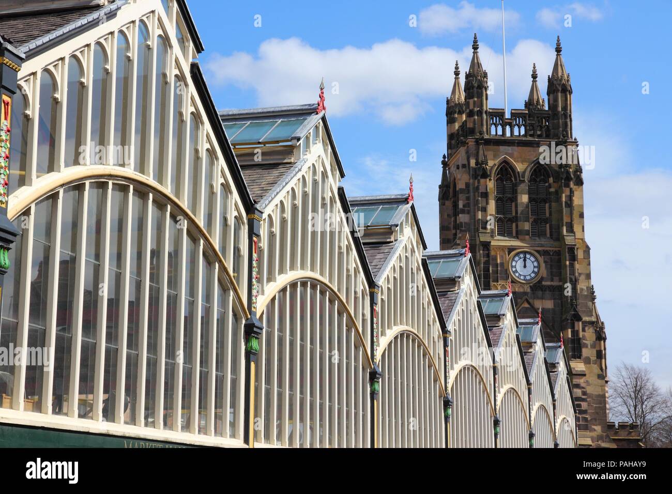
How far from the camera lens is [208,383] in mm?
25609

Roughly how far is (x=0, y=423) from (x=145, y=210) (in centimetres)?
651

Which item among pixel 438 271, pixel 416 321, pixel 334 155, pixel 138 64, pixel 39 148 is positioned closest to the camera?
pixel 39 148

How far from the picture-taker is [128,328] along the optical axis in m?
21.9

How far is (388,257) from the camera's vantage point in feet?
134

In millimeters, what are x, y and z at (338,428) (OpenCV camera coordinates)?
(73, 5695, 34031)

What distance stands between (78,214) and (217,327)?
6.68 metres

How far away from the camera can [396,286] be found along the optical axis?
1636 inches

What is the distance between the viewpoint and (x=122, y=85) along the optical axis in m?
22.3

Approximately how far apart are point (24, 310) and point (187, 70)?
28.7ft

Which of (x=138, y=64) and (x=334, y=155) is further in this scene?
(x=334, y=155)

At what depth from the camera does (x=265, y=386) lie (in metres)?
28.6

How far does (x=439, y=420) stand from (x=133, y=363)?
2601 cm

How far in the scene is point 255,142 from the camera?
32.5m

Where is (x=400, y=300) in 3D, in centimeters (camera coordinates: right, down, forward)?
(251, 209, 4203)

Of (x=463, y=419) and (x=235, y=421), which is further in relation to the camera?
(x=463, y=419)

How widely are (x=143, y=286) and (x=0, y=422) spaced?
18.4 feet

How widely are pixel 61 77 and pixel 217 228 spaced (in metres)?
7.07

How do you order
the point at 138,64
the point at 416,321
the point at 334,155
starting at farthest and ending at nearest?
the point at 416,321 → the point at 334,155 → the point at 138,64

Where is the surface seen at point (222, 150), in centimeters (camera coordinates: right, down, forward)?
(-284, -240, 2702)

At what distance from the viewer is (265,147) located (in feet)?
105

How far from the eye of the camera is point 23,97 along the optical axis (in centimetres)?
1889

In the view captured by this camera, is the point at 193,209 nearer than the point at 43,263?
No
